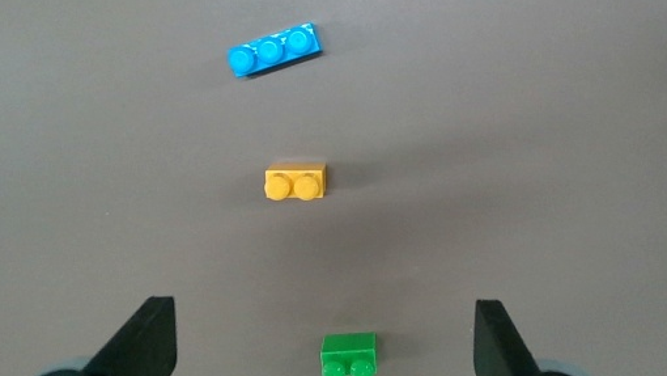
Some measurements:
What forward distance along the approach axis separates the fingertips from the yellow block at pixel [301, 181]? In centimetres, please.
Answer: 37.8cm in the pointing direction.
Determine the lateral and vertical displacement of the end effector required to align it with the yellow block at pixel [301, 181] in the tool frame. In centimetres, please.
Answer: You'd move 5.3cm to the left and 3.8cm down.
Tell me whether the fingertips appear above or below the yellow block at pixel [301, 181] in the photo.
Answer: In the photo, the fingertips are below the yellow block at pixel [301, 181].
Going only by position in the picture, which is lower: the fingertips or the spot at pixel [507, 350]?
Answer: The spot at pixel [507, 350] is lower in the picture.
